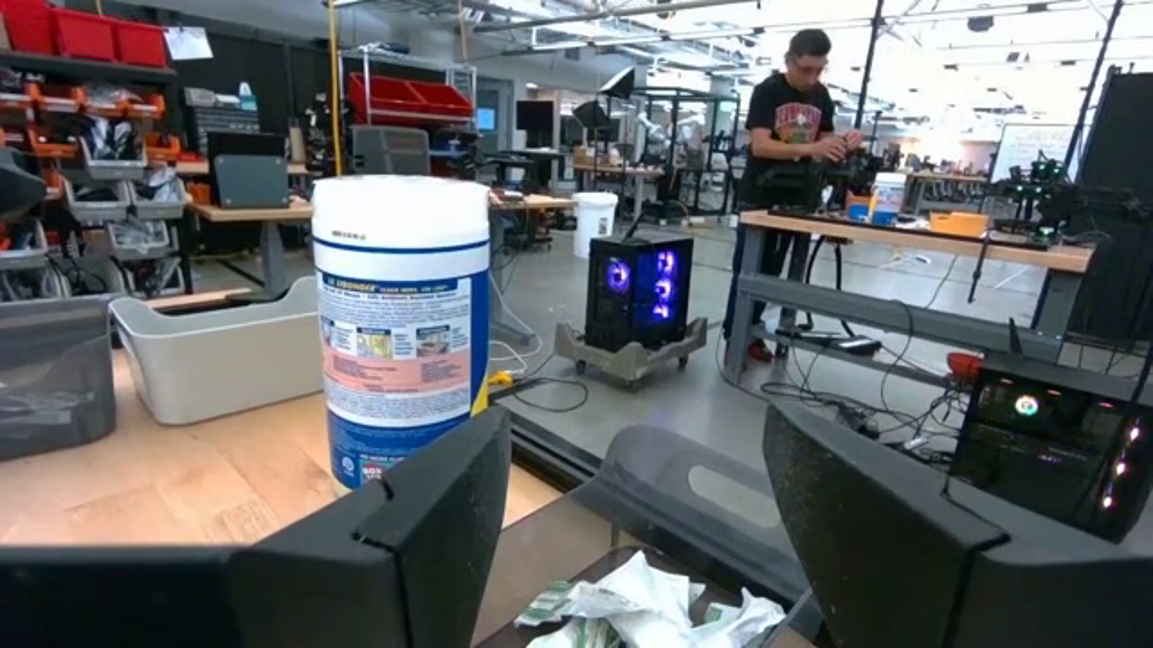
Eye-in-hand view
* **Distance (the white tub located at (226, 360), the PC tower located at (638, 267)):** 1.95m.
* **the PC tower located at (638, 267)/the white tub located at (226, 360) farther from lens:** The PC tower.
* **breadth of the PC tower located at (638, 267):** 0.44m.
